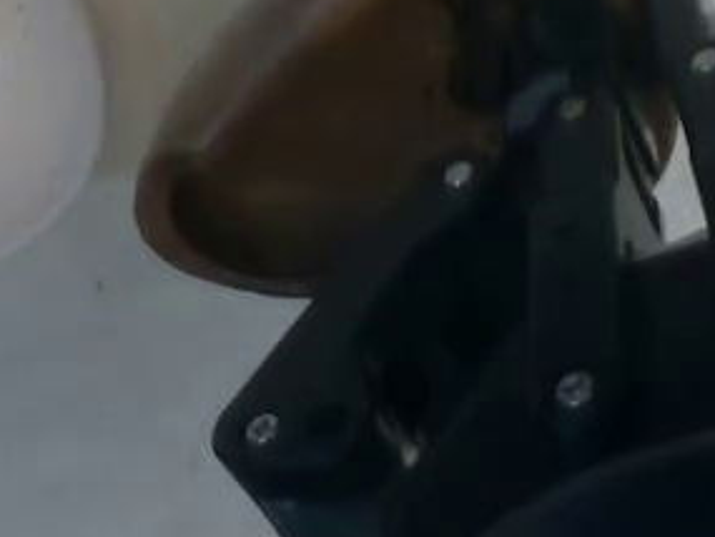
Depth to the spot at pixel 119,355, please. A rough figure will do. The camera is 20 in from the spot at pixel 119,355.
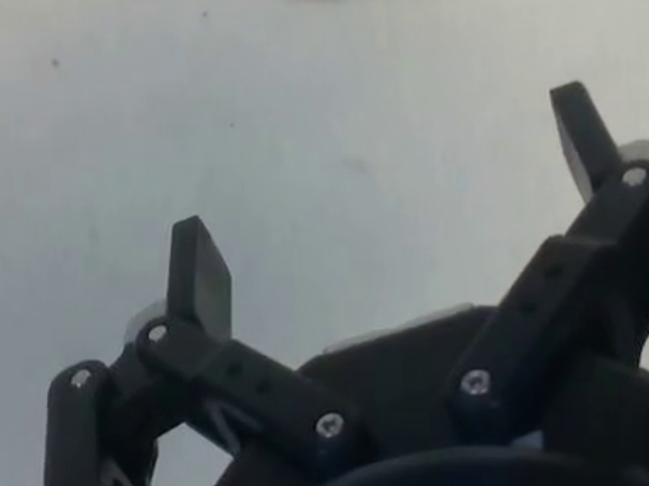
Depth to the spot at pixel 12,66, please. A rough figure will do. The camera is 18 in from the spot at pixel 12,66.
